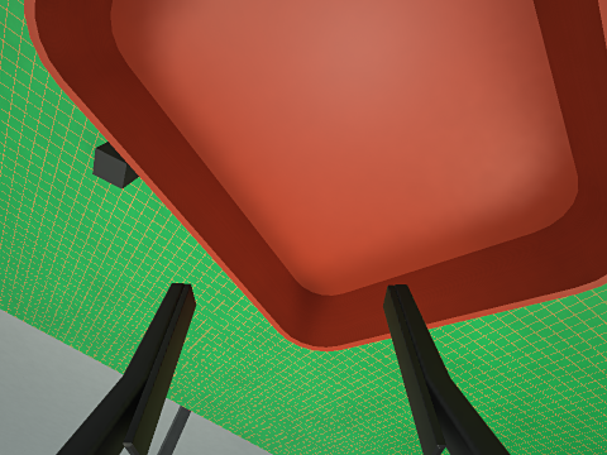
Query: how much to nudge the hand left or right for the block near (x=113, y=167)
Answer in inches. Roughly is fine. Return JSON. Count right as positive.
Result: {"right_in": -6}
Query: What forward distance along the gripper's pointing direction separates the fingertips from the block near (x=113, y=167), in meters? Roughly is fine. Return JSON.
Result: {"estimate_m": 0.17}
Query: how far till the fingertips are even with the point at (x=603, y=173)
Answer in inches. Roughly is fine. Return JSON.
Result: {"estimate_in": 4}
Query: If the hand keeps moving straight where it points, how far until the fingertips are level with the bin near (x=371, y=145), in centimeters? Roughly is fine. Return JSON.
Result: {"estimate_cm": 16}
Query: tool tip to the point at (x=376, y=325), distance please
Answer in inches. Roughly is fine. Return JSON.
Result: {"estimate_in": 7}
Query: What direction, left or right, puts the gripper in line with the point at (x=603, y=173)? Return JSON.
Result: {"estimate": "right"}
